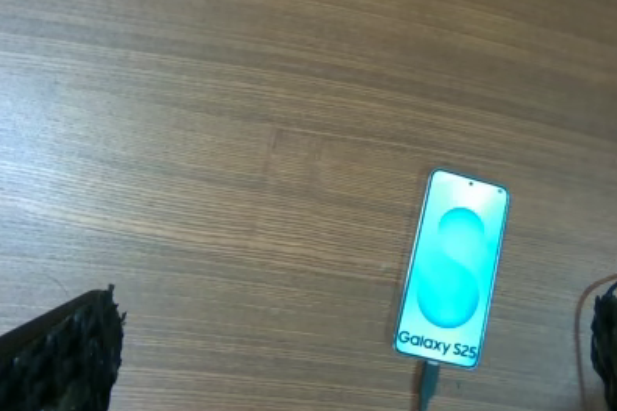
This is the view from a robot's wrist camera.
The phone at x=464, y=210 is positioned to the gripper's right.
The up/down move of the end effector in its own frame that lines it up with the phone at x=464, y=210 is 16.0 cm down.
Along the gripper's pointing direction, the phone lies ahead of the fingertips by 27.7 cm.
